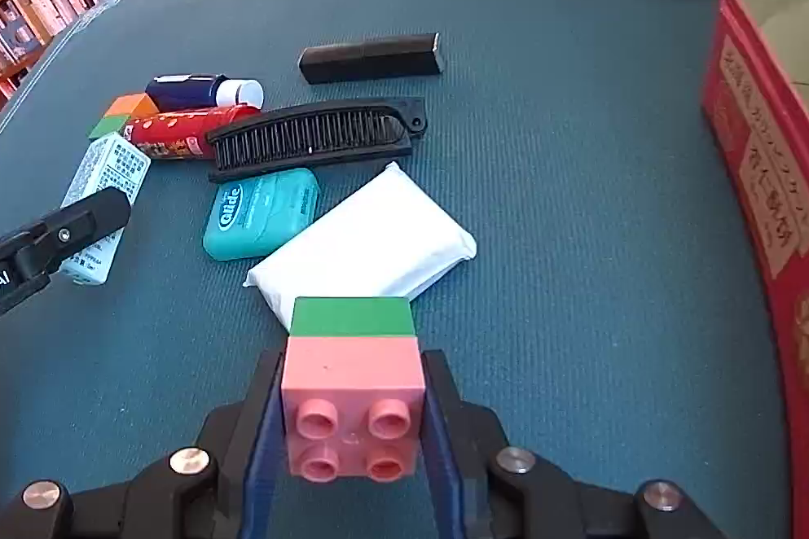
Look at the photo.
Input: Thinking about the pink-and-green toy block at [350, 400], would the white tissue pack at [367, 243] need to go farther away from the camera or closer to the camera to end up in the same spot?
A. farther
B. closer
Output: B
Input: Would the pink-and-green toy block at [350, 400] be too wide for fingers opened to 0.7in?
A. Yes
B. No
Output: A
Input: The white tissue pack at [367, 243] won't move. To reach it, does the pink-and-green toy block at [350, 400] go up or down in the image?
A. up
B. down
Output: A
